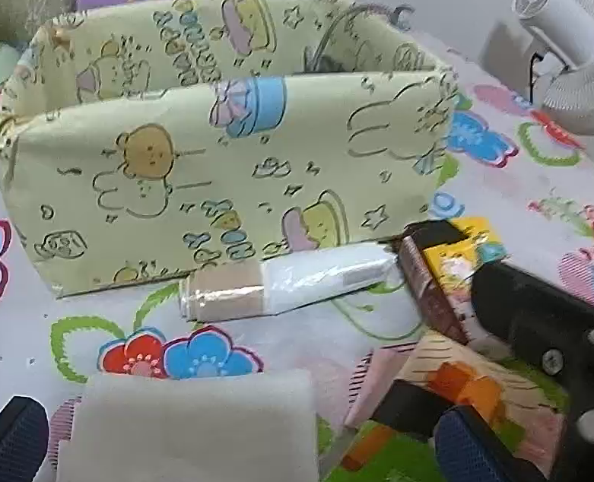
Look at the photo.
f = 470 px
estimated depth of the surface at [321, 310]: 21 centimeters
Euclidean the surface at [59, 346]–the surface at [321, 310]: 12 centimeters
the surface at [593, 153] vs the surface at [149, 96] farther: The surface at [593, 153]
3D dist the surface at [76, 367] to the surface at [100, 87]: 19 centimeters
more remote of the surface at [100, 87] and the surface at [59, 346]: The surface at [100, 87]
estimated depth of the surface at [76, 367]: 18 centimeters
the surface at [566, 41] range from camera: 61 centimeters
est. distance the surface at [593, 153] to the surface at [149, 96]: 130 centimeters
